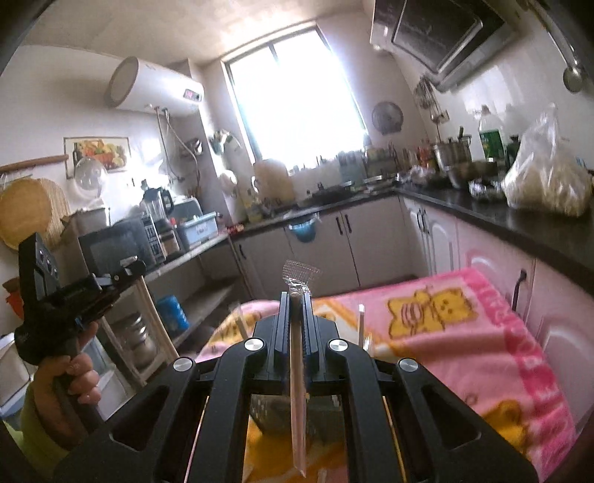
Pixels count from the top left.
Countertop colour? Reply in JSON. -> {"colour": "black"}
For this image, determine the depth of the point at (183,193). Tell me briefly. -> It's roughly 180 cm from the lens.
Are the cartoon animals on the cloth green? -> No, they're yellow.
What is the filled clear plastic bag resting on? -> The plastic bag is on the kitchen countertop at the right.
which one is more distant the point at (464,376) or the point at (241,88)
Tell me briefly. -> That would be the point at (241,88).
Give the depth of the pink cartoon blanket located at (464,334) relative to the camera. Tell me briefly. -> Somewhere near 31 cm.
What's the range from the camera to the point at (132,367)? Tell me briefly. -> 67 cm or so.
